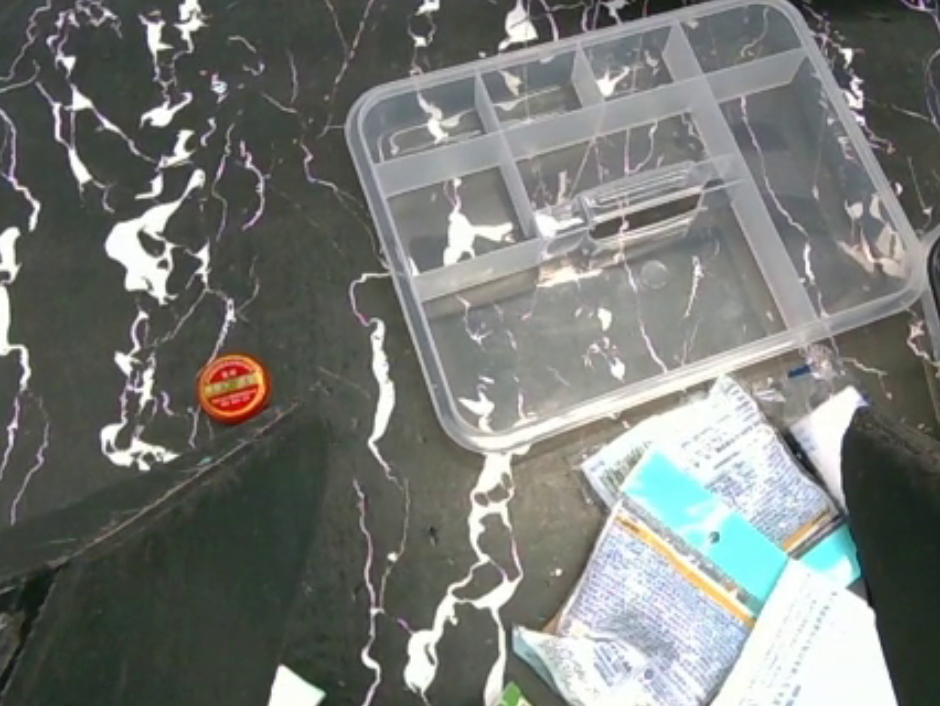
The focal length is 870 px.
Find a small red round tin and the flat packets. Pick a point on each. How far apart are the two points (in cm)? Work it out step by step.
Small red round tin: at (232, 384), depth ≈ 32.2 cm
Flat packets: at (674, 579), depth ≈ 30.6 cm
Offset across the image ≈ 17.6 cm
Depth offset = 32.2 − 30.6 = 1.6 cm
Straight-line distance = √(offset across the image² + depth offset²) = √(17.6² + 1.6²) = 17.7 cm
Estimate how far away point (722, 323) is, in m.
0.358
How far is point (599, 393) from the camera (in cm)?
34.4
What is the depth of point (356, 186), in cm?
35.9
